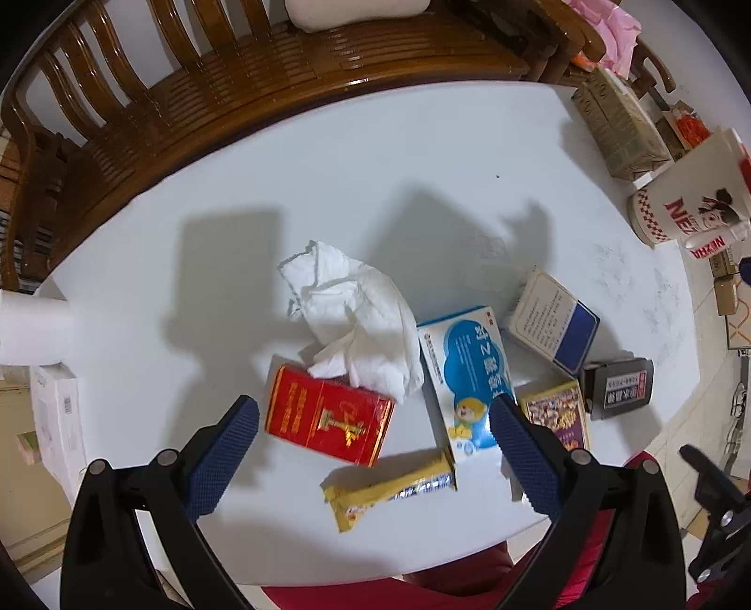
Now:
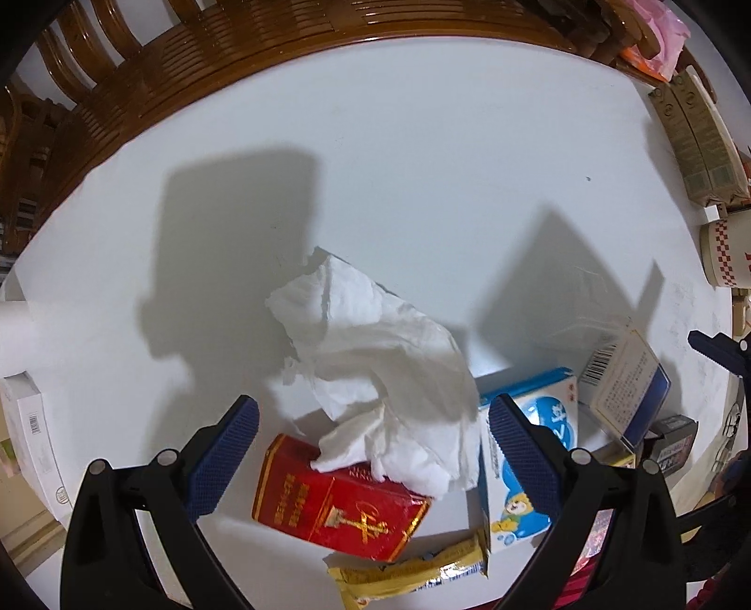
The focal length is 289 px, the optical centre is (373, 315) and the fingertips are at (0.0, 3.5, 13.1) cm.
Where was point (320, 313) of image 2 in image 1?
[313, 273]
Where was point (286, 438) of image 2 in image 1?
[291, 363]
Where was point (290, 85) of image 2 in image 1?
[283, 141]
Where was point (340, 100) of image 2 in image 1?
[319, 148]
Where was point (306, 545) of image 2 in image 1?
[304, 456]
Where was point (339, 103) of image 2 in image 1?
[318, 150]
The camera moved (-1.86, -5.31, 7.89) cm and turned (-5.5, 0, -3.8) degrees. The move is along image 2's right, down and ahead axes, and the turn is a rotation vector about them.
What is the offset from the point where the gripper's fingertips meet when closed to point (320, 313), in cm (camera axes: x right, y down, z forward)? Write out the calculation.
Same point in image 1: (313, 273)
Lens distortion: small
Without the rotation = (313, 273) rotated by (5.5, 0, 3.8) degrees = (316, 240)
Shift in y = 240 - 313 = -73 px
Pixels from centre = 240 - 315 = -75 px
Depth = (focal length · move down - pixels from centre · move ahead) / shift = (289 · (-5.31) - (-75) · 7.89) / (-73) = (-1534.59 - (-591.75)) / (-73) = -942.84 / (-73) = 12.9 cm
Right of the camera = (x - centre x) · depth / focal length = (320 - 373) · 12.9 / 289 = -2.4 cm
Down from the camera = (y - centre y) · depth / focal length = (313 - 315) · 12.9 / 289 = -0.1 cm
Offset = (right, down, depth) - fingertips = (-2.4, -0.1, 12.9) - (0.0, 3.5, 13.1) = (-2.4, -3.6, -0.2) cm
Between the fingers? no
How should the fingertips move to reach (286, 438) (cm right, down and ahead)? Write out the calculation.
Same point in image 1: (291, 363)
Lens distortion: too large to triangulate
Estimated depth ≈ 13.7 cm
Right of the camera ≈ -4.6 cm
Down from the camera ≈ 6.5 cm
Offset = (right, down, depth) - fingertips = (-4.6, 6.5, 13.7) - (0.0, 3.5, 13.1) = (-4.6, 3.0, 0.6) cm
Between the fingers? no
